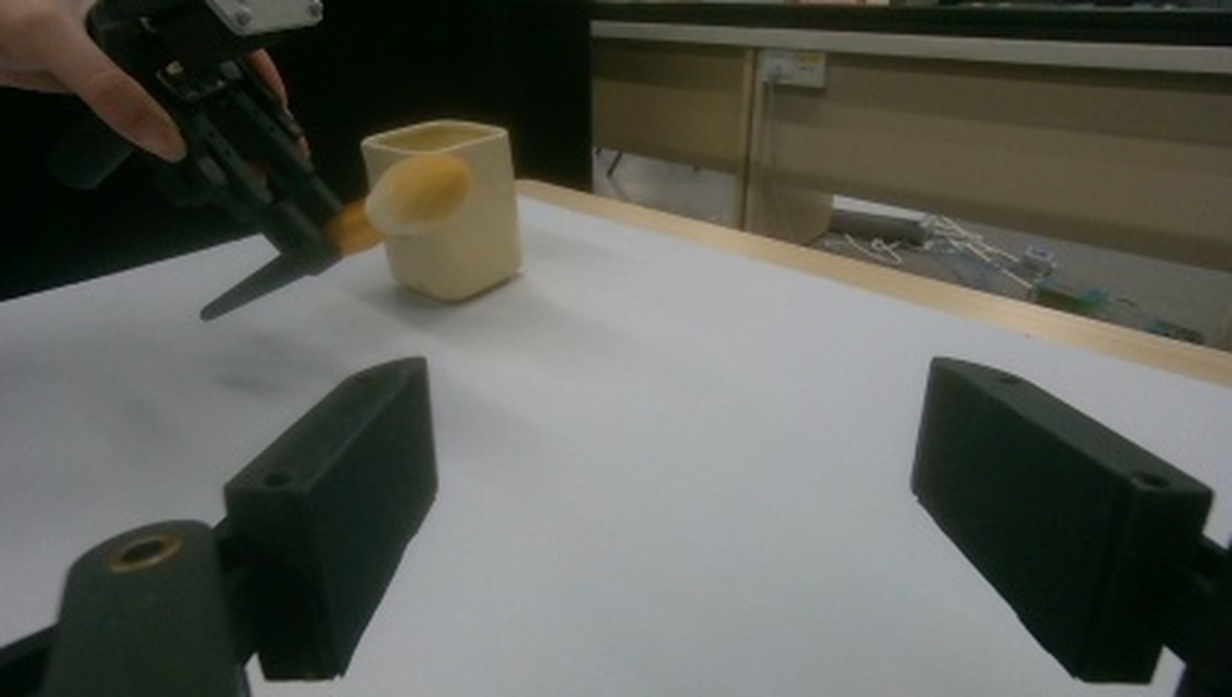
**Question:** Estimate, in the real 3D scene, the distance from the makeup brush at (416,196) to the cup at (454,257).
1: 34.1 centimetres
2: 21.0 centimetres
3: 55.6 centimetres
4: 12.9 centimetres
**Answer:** 4

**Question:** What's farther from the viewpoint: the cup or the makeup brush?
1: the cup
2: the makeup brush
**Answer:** 1

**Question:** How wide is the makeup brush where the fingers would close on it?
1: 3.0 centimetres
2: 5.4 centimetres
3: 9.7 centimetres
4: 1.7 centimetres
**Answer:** 1

